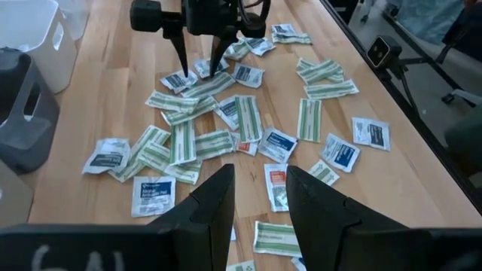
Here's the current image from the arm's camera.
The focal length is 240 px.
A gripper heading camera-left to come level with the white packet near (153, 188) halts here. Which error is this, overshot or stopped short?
stopped short
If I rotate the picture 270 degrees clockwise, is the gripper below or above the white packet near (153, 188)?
above
